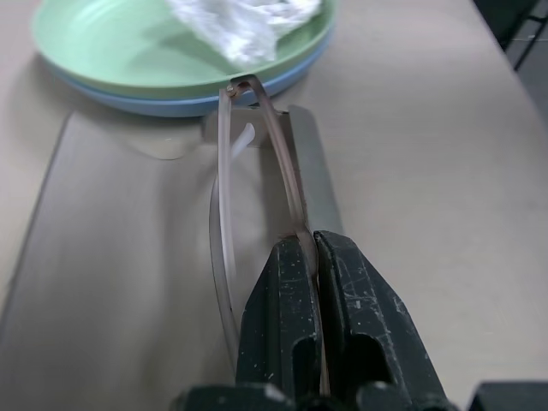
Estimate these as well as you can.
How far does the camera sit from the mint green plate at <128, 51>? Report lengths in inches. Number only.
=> 9.0
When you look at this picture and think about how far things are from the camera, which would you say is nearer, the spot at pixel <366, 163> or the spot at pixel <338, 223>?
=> spot at pixel <338, 223>
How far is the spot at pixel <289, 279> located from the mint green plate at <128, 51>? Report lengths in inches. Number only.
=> 8.8
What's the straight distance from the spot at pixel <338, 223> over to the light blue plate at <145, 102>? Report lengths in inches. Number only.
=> 4.3
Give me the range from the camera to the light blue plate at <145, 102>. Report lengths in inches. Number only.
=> 6.5
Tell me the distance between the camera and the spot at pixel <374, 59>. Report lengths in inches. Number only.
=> 8.7
